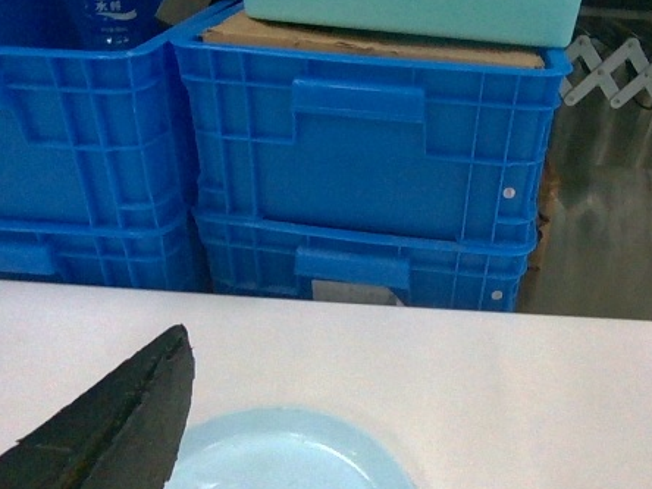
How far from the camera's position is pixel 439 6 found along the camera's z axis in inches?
18.94

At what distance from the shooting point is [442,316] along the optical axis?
19.93 inches

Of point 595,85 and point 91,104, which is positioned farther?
point 595,85

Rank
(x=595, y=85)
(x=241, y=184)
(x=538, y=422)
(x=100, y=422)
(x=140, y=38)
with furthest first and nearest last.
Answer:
(x=595, y=85) > (x=140, y=38) > (x=241, y=184) > (x=538, y=422) > (x=100, y=422)

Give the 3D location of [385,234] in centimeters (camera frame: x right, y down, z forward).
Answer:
(5.3, -0.9, 52.8)

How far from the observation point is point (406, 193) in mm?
502

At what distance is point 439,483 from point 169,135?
346 mm

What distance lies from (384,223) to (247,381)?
17.7cm

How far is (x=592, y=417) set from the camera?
0.410 meters

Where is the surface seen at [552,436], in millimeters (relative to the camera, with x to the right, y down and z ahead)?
(156, 132, 397)

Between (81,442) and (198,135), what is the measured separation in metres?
0.458

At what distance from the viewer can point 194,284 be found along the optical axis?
604 mm

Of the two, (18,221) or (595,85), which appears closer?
(18,221)

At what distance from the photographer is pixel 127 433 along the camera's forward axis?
8.4cm

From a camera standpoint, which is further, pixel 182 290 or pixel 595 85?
pixel 595 85

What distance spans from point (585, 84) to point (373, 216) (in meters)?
0.990

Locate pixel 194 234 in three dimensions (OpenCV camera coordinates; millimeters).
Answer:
(-126, -11, 586)

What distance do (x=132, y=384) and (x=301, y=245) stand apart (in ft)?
1.487

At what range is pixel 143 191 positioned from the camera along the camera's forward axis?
1.672ft

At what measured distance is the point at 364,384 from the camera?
0.444 meters

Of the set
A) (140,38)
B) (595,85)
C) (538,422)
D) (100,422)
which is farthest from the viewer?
(595,85)

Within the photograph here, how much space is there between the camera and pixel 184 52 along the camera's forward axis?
471mm

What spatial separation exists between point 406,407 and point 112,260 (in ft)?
0.971
